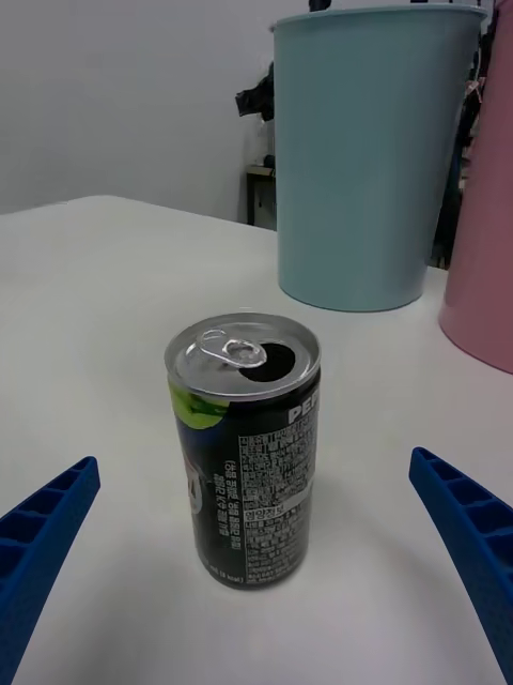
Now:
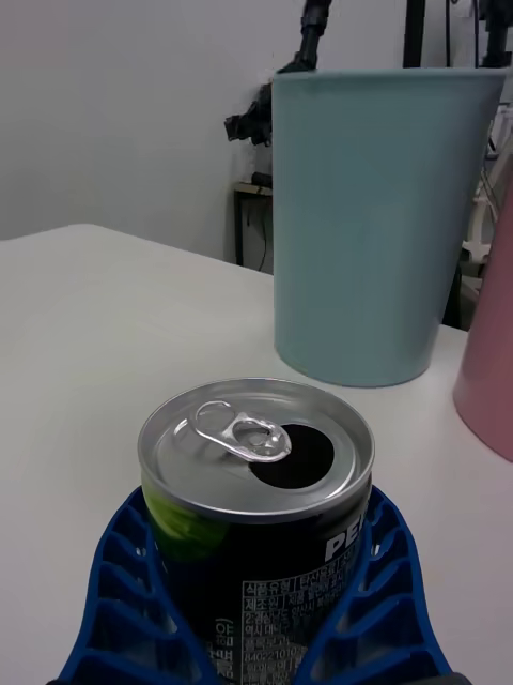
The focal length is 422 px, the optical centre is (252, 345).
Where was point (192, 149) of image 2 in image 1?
[206, 131]
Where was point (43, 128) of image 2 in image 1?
[62, 109]
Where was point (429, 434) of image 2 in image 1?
[414, 345]
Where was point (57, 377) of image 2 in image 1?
[83, 306]
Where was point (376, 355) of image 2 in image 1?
[369, 281]
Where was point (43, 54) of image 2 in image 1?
[62, 35]
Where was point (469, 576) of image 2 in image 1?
[438, 438]
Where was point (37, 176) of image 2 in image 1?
[57, 155]
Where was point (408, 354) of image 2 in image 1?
[398, 282]
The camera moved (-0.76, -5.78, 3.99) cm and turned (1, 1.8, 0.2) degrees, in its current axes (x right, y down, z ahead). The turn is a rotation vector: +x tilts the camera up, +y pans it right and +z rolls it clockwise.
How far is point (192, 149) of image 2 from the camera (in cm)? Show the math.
Same point in image 1: (206, 131)
Lens distortion: small
Without the rotation = (206, 131) rotated by (-1, -1.8, -0.2) degrees = (192, 140)
Parallax in y = 140 − 149 = -9 px, too small to triangulate
Depth ≈ 159.2 cm
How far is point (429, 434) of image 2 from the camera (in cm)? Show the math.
Same point in image 1: (414, 345)
Lens distortion: small
Without the rotation = (414, 345) rotated by (-1, -1.8, -0.2) degrees = (399, 352)
Parallax in y = 352 − 434 = -82 px
Pixels from centre = 352 − 345 = 7 px
Depth = (focal length × move down − pixels from centre × move ahead) ÷ parallax = (422 × (-5.78) − 7 × 3.99) ÷ (-82) = (-2439.16 − 27.93) ÷ (-82) = -2467.09 ÷ (-82) = 30.1 cm
